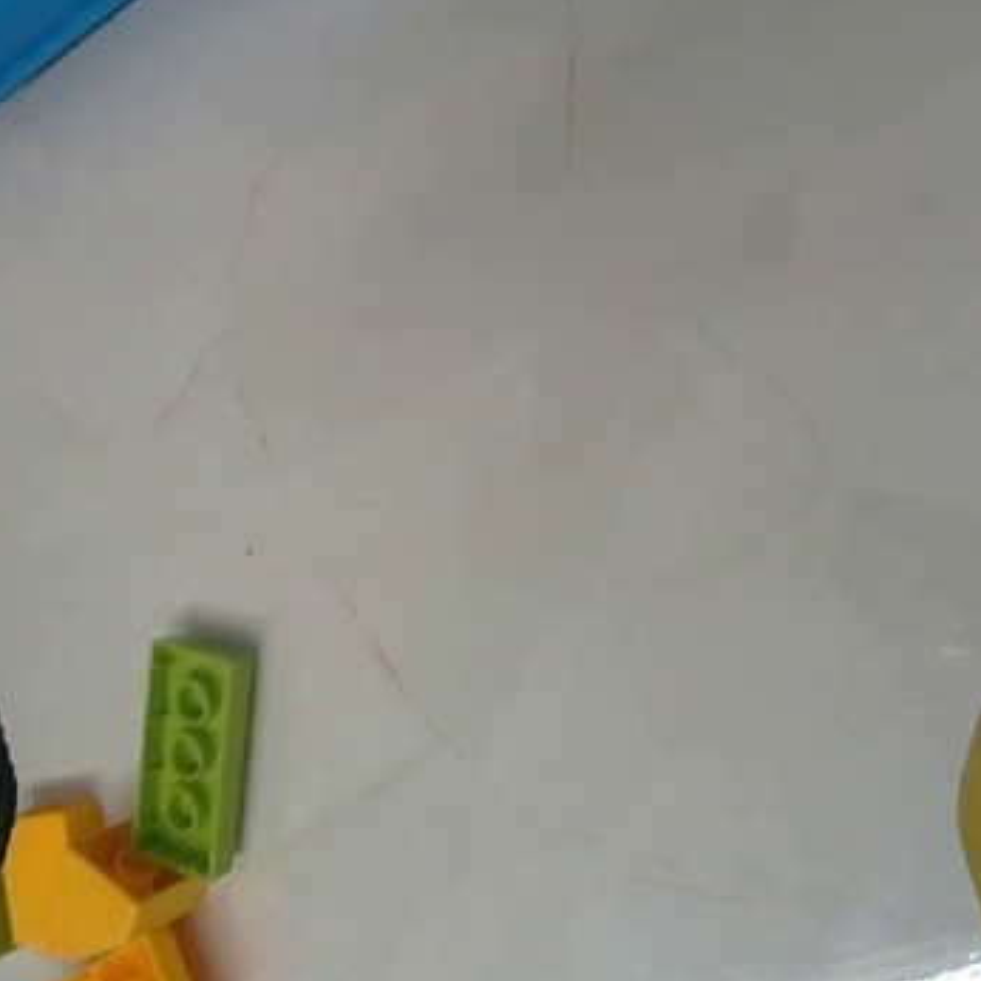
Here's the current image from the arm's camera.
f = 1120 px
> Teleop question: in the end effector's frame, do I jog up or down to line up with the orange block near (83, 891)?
down
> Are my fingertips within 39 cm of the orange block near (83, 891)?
yes
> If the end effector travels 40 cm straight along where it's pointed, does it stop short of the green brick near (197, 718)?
no
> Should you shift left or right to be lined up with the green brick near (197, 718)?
left
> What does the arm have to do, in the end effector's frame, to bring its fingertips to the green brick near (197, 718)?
left: 8.2 cm, then down: 17.1 cm, then forward: 17.3 cm
